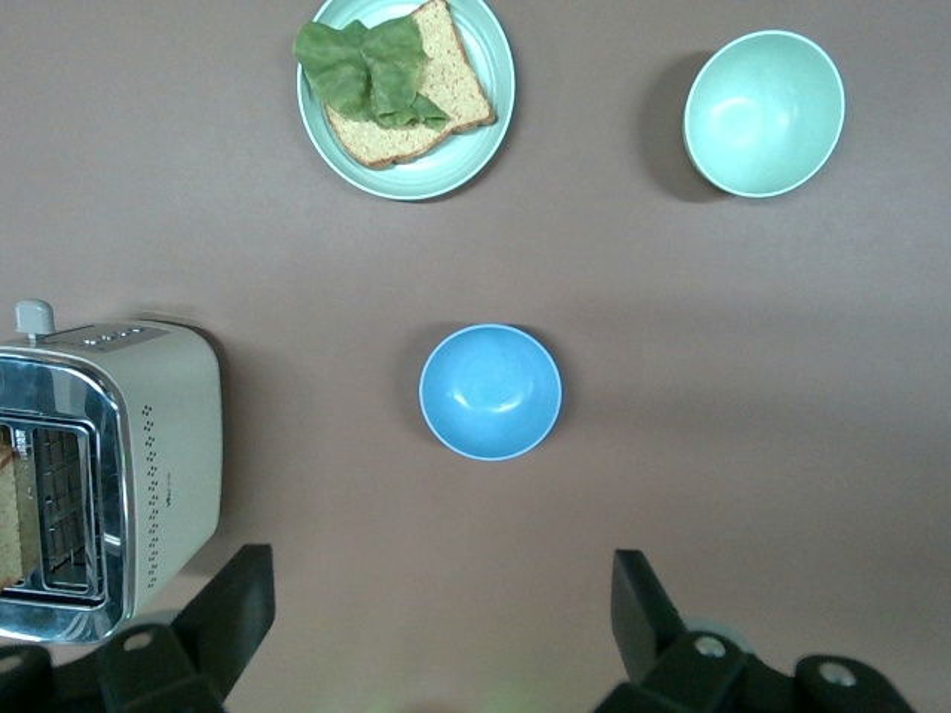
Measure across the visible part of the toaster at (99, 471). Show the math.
Real span: about 17.7 cm
Opposite edges: (17, 471), (220, 471)
Apparent span = 220 - 17 = 203 px
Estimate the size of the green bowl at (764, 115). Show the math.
Real span: about 13.2 cm
Opposite edges: (692, 89), (837, 138)
Apparent span = sqrt((837 - 692)^2 + (138 - 89)^2) = 153 px
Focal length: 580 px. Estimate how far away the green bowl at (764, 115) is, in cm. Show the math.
Depth = focal length * real span / apparent span = 580 * 13.2 / 153 = 50.0 cm
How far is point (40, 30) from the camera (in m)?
0.548
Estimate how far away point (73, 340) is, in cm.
47.9
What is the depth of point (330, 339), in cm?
59.7
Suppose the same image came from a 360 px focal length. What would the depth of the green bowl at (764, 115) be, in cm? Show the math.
Depth = focal length * real span / apparent span = 360 * 13.2 / 153 = 31.1 cm
